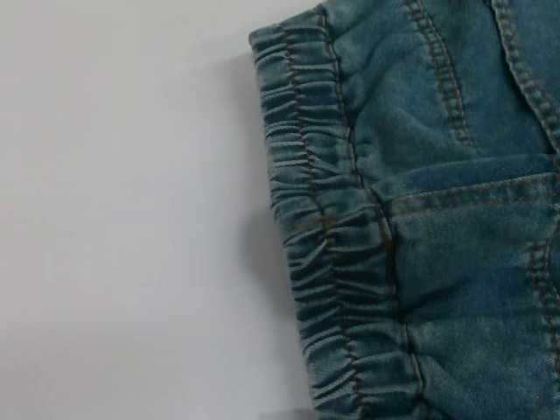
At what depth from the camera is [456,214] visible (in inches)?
10.93

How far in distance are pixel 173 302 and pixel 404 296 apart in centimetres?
12.8

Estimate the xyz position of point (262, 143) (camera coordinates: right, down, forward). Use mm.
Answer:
(-7, -44, 336)

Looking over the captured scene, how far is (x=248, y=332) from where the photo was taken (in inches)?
11.52

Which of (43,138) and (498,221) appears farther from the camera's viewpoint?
(43,138)

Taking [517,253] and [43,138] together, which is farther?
[43,138]

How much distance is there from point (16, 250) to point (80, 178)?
58 millimetres

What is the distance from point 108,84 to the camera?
36.7 cm

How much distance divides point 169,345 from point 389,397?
0.120m

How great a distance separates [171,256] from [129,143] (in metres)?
0.085

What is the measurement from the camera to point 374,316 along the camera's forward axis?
0.277 m

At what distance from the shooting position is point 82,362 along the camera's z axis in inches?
11.68

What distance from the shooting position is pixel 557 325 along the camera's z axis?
26.0 centimetres

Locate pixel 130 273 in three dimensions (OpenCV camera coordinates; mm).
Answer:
(-84, 36, 313)

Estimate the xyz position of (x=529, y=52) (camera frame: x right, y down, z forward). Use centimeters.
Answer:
(15.8, -9.9, 33.2)

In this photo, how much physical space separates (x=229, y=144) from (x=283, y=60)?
0.063m

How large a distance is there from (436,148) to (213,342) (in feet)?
0.549

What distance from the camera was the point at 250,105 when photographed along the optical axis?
347 mm

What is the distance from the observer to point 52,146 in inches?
13.88

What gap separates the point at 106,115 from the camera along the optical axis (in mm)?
357

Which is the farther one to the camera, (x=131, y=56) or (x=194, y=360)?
(x=131, y=56)
